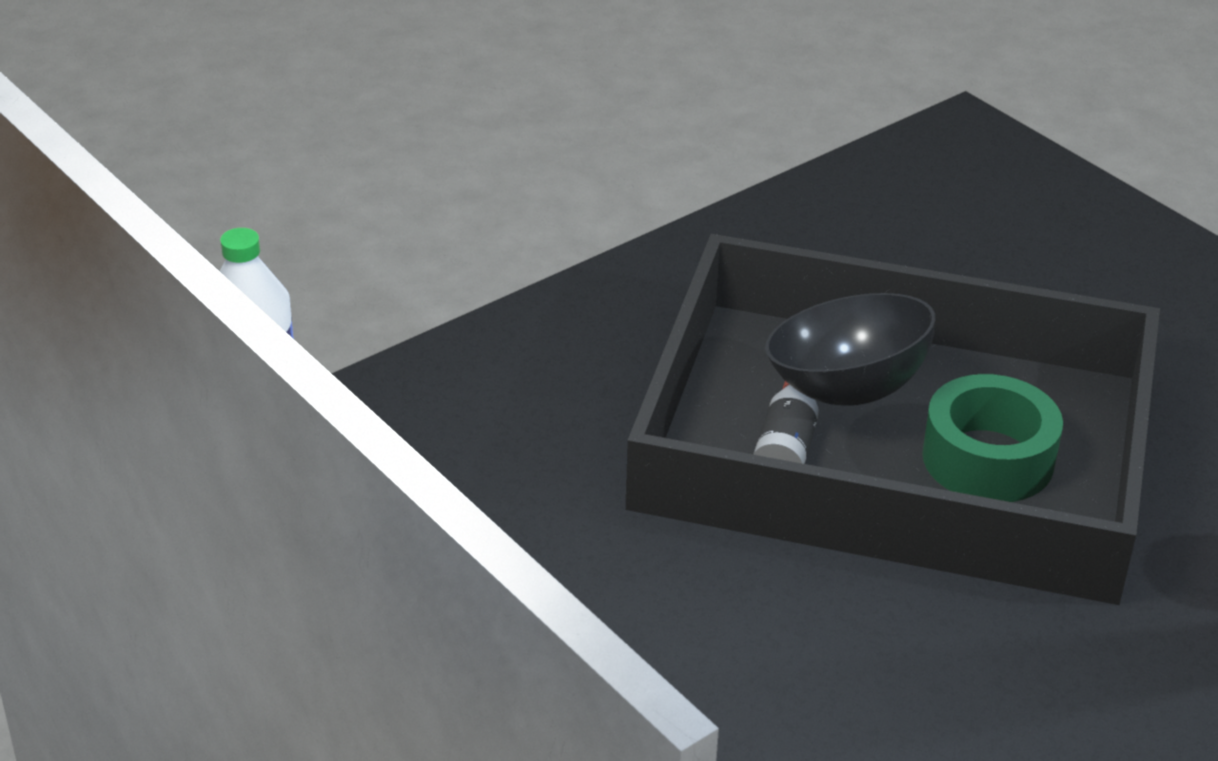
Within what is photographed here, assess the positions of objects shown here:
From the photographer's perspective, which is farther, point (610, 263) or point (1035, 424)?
point (610, 263)

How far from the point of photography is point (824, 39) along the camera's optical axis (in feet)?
13.424

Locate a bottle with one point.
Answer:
(788, 426)

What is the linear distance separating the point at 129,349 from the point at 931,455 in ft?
2.556

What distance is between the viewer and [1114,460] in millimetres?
1784

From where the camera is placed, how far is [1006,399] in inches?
70.31

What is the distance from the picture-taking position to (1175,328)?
1.935 meters

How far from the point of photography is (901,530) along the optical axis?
5.461 ft

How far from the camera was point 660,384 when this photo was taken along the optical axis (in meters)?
1.738

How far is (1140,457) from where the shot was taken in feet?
5.504

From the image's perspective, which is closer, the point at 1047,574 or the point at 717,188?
the point at 1047,574

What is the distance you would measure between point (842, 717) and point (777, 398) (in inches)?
12.85

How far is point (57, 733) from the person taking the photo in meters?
1.709

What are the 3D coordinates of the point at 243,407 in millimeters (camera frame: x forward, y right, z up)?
(1095, -190, -14)

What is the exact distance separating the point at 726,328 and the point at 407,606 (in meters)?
0.931

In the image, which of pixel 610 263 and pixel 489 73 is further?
pixel 489 73

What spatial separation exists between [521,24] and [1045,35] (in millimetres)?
1022

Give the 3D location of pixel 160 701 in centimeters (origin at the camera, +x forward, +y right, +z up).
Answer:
(143.2, -30.4, -21.8)

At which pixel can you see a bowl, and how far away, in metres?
(853,343), 1.829 metres
